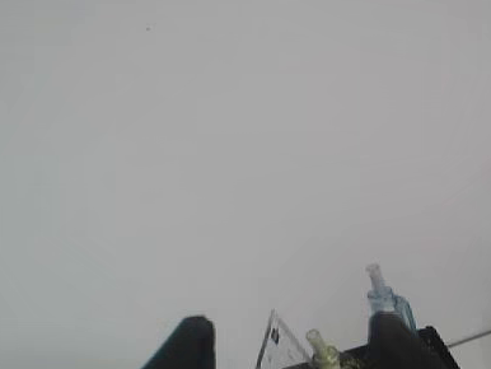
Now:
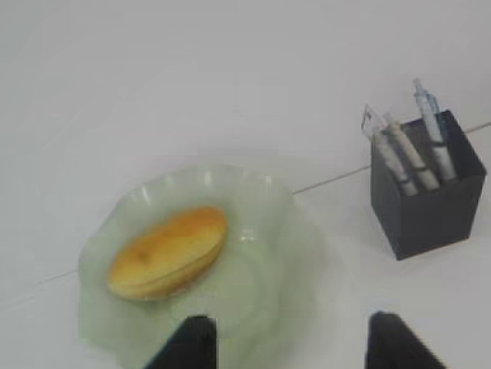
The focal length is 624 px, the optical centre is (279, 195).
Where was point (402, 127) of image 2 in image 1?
[343, 360]
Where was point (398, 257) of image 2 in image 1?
out of view
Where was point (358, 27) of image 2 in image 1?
[270, 170]
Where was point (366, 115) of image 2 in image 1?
[271, 334]
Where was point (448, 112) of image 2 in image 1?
[430, 329]
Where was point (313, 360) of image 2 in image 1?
out of view
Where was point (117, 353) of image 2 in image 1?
out of view
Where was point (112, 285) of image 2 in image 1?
out of view
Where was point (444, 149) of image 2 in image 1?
out of view
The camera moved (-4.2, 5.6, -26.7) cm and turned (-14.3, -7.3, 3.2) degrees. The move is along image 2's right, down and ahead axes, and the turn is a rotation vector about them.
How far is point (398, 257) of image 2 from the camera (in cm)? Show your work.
Same point in image 1: out of view, so can't triangulate
Estimated depth ≈ 57.2 cm
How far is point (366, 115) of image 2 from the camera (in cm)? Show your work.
Same point in image 1: (271, 334)
Lens distortion: small
Corrected for the turn = (271, 334) rotated by (14.3, 7.3, -3.2) degrees = (354, 174)
Disparity in y = 174 - 115 = 59 px
Pixels from centre = 174 - 195 = -21 px
Depth = (focal length * move down - pixels from centre * move ahead) / disparity = (624 * 5.6 - (-21) * (-26.7)) / 59 = (3494.4 - 560.7) / 59 = 2933.7 / 59 = 49.7 cm
